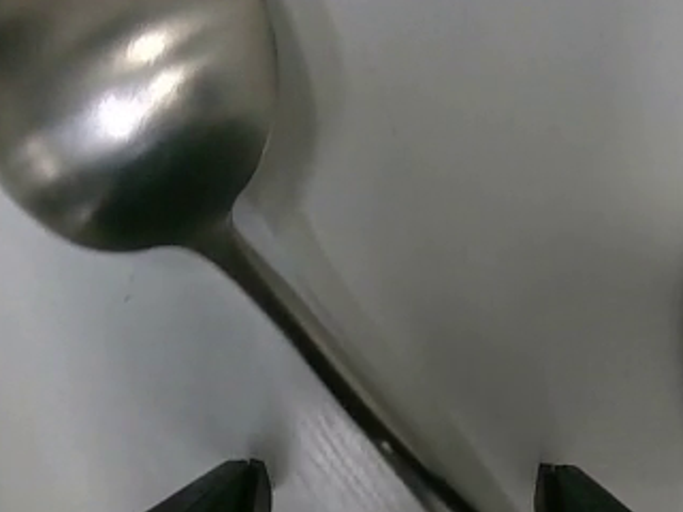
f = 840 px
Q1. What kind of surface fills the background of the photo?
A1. It is a plain, smooth, pale grey or white surface.

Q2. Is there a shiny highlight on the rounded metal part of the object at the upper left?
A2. Yes, there is.

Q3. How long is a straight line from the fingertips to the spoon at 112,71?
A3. 80 millimeters.

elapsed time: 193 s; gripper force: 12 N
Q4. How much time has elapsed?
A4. 193 s

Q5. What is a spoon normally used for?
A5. It is used for scooping, stirring or eating food.

